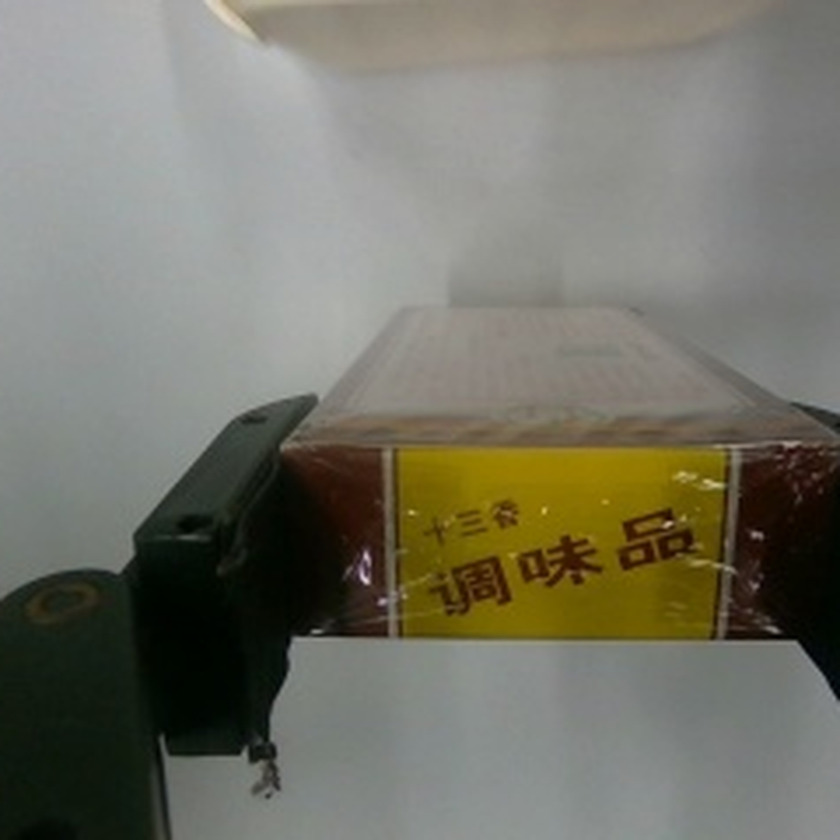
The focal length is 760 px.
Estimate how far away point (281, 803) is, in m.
0.271
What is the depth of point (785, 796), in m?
0.262
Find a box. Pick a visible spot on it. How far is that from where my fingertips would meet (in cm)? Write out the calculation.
Where the fingertips would meet: at (523, 477), depth ≈ 11.2 cm
Box: at (554, 484), depth ≈ 7.8 cm
Ahead = object depth − fingertip depth = 7.8 − 11.2 = -3.4 cm
Right of the fingertips ≈ 0.0 cm
Down from the fingertips ≈ -0.2 cm
Total distance = √(ahead² + right² + down²) = √((-3.4)² + 0.0² + (-0.2)²) = 3.4 cm
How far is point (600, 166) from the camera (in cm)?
21.4
